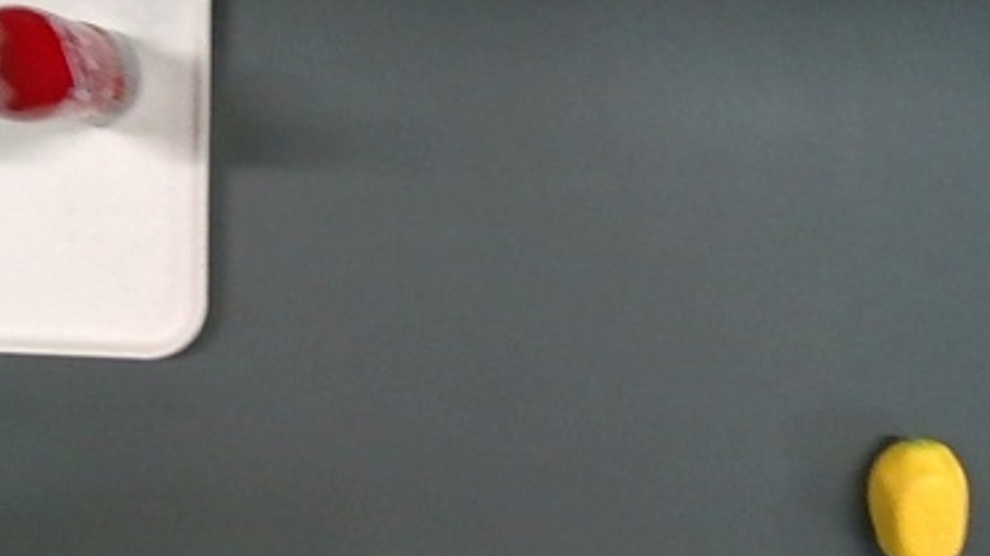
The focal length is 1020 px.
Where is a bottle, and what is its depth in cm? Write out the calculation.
Location: (27, 64)
Opposite edges: (15, 118), (18, 6)
Size in the image = sqrt((18 - 15)^2 + (118 - 6)^2) = 112 px
Real size: about 4.7 cm
Distance from the camera = focal length * real size / size in the image = 1020 * 4.7 / 112 = 42.8 cm
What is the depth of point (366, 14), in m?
0.560
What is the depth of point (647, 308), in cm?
59.8
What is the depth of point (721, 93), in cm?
57.9
